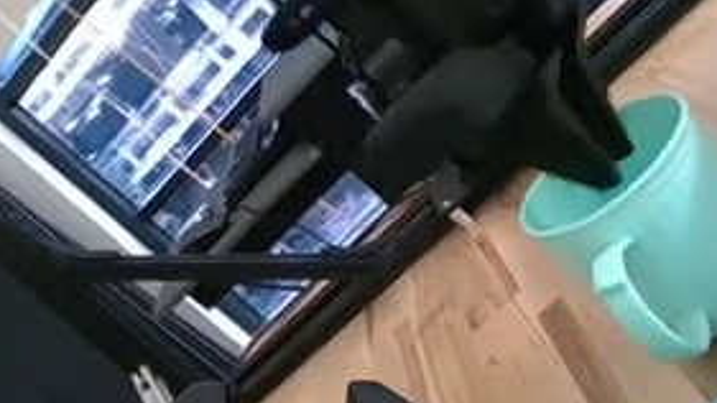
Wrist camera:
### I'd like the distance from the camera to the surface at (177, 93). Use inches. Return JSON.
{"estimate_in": 140.9}

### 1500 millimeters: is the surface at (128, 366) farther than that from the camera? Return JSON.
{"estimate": false}

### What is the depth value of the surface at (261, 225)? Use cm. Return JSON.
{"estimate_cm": 123.4}

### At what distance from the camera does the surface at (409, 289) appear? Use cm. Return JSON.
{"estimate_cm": 72.3}

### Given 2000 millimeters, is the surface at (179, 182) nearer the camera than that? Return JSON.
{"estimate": false}

